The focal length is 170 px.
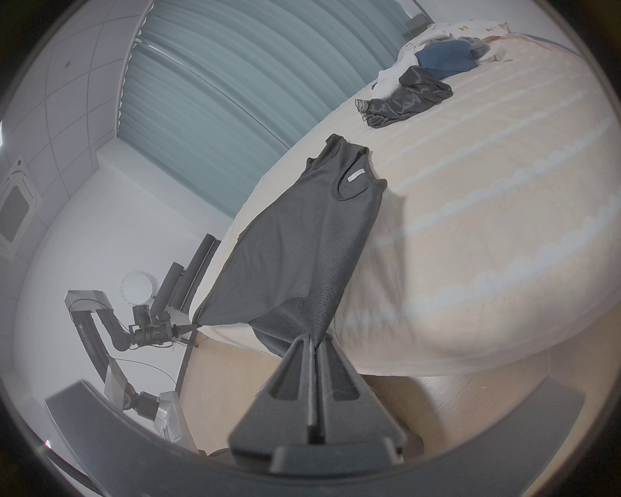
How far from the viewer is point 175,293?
177.2 cm

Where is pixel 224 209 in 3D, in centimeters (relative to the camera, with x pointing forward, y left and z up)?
(248.5, 136.9, 61.7)

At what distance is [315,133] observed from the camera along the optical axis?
914 mm

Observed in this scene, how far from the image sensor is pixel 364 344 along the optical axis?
147 millimetres

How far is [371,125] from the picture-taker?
0.352 metres

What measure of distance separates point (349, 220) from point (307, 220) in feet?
0.400

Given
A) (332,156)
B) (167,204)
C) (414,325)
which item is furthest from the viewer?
(167,204)

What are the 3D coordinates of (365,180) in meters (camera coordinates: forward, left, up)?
(0.237, -0.085, 0.102)

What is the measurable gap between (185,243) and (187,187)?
0.863m

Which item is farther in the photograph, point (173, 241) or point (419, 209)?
point (173, 241)

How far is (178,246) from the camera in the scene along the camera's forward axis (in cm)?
202.6

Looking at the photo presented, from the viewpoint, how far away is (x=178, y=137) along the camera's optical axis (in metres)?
1.497

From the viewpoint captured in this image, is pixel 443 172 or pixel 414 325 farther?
pixel 443 172

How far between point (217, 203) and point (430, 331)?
2.854 metres

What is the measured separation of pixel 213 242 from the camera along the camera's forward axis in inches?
89.85

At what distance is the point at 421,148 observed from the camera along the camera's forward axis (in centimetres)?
20.1

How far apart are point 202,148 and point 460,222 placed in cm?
240.8

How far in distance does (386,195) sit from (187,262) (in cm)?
265.7

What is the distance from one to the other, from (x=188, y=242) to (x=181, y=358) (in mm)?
1680

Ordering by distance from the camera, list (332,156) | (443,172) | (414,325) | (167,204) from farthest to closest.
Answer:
(167,204) → (332,156) → (443,172) → (414,325)

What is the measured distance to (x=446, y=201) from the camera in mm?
139

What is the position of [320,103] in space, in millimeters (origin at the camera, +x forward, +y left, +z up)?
(1199, -89, 1280)

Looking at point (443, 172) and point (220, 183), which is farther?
point (220, 183)
